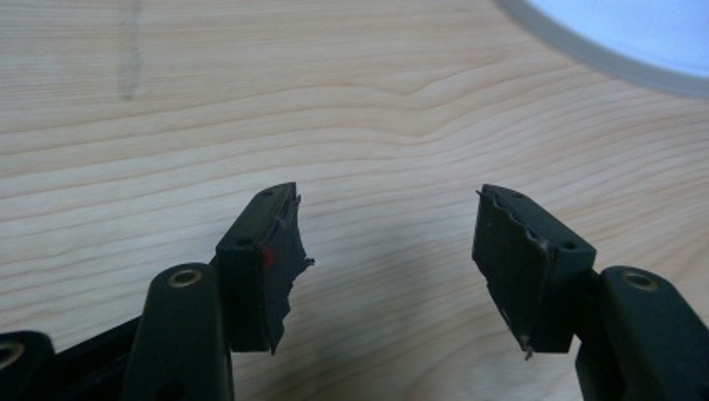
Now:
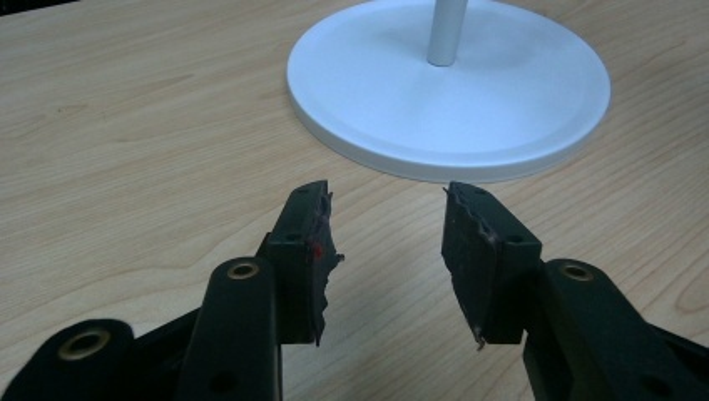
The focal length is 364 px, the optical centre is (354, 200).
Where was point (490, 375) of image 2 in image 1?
[697, 244]
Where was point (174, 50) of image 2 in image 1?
out of view
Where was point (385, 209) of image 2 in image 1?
[586, 93]
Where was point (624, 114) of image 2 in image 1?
out of view
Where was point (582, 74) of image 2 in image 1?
out of view
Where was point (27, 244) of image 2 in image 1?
[242, 40]
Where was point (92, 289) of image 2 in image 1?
[315, 92]
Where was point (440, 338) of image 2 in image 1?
[649, 206]
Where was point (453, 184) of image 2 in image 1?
on the gripper
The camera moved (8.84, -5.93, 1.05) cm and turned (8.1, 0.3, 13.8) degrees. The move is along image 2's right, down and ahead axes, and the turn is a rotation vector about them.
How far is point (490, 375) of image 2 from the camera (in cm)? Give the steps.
Same point in image 1: (697, 244)
Lens distortion: small
Corrected for the turn = (697, 244) rotated by (-8.1, -0.3, -13.8) degrees = (704, 212)
Shift in x = 704 - 490 = 214 px
Pixels from centre = 704 - 354 = 350 px
Depth = (focal length * move right - pixels from centre * move ahead) / shift = (364 * 8.84 - 350 * 1.05) / 214 = (3217.76 - 367.5) / 214 = 2850.26 / 214 = 13.3 cm
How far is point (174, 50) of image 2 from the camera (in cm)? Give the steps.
Same point in image 1: out of view, so can't triangulate
Depth by eye ~ 28.7 cm
